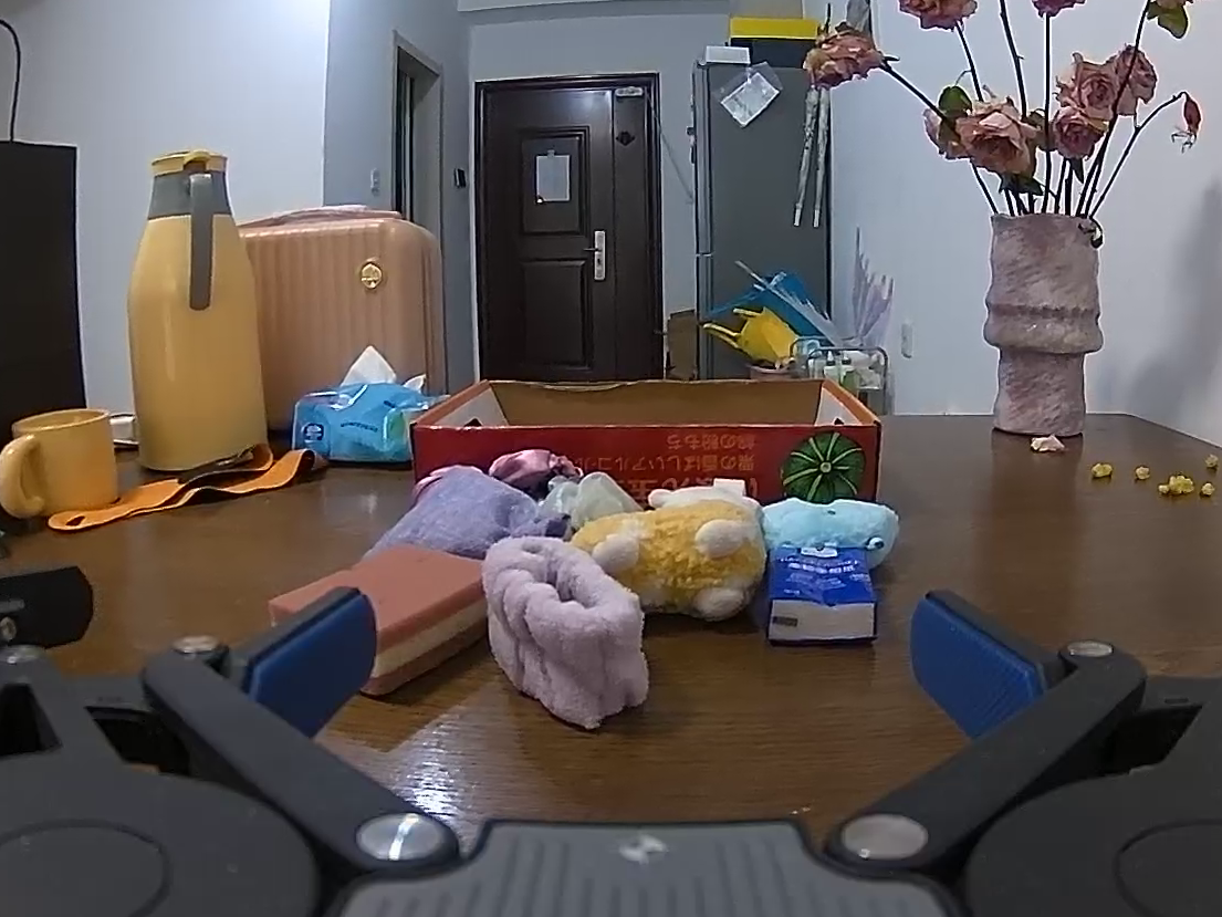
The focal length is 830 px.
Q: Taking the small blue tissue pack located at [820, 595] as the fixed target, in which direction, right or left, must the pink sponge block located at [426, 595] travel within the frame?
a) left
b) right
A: b
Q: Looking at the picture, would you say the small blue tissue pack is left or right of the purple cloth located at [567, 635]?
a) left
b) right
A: b
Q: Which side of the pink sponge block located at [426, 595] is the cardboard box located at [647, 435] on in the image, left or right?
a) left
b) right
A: b
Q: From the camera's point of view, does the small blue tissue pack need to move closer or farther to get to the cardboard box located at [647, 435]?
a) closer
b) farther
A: b
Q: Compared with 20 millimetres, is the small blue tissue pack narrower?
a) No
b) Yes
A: a
